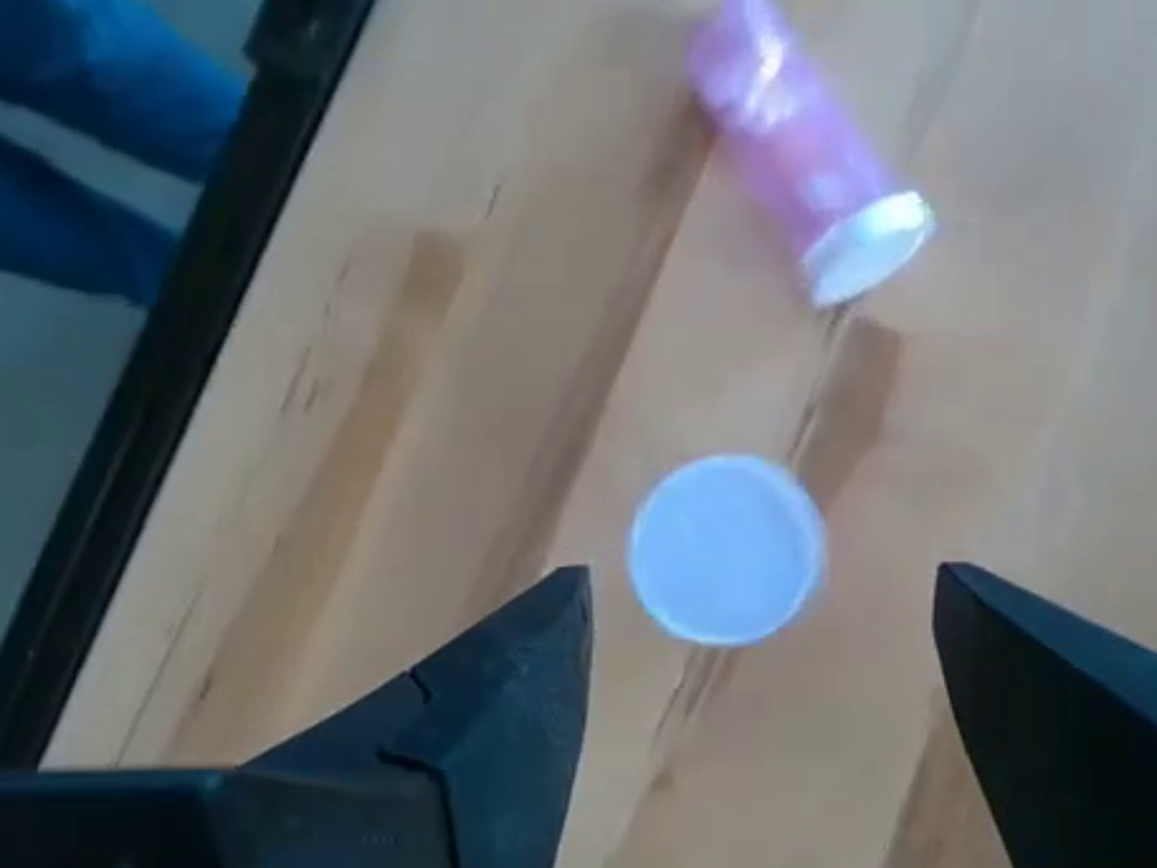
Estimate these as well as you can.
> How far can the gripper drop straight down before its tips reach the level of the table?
65 millimeters.
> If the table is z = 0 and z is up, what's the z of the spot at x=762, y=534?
62 millimeters.
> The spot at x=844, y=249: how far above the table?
23 millimeters.
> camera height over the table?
176 millimeters.
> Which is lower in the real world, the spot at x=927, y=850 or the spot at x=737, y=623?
The spot at x=927, y=850.
